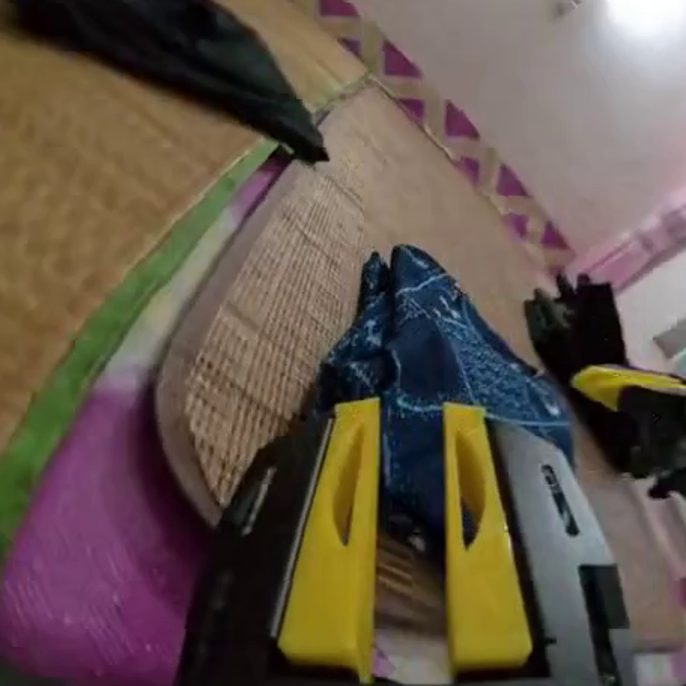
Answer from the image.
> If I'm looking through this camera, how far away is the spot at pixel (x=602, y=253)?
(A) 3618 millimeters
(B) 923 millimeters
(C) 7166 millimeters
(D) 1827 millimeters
D
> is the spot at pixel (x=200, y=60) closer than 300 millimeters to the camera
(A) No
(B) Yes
A
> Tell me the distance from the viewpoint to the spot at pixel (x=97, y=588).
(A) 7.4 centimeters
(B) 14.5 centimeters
B
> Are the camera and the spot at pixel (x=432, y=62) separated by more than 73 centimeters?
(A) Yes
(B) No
A
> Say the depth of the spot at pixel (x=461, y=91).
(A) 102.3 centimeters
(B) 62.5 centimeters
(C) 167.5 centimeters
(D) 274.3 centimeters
C
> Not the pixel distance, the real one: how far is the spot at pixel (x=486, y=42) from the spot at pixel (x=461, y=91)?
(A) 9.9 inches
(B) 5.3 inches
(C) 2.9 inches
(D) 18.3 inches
A
